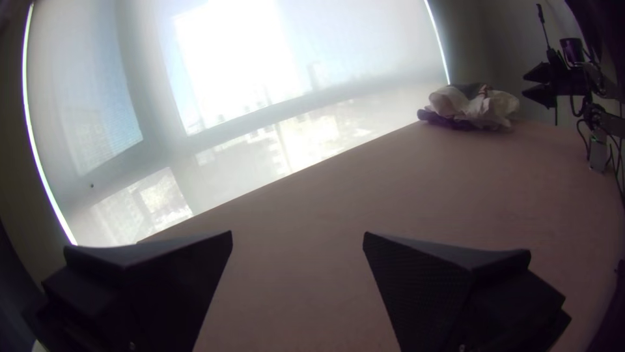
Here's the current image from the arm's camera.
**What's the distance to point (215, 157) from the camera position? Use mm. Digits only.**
651

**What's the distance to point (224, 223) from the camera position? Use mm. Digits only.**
392

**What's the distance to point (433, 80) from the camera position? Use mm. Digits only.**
907

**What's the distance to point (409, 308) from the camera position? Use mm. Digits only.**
64

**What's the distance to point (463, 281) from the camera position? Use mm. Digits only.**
41

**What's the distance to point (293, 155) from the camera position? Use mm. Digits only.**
742

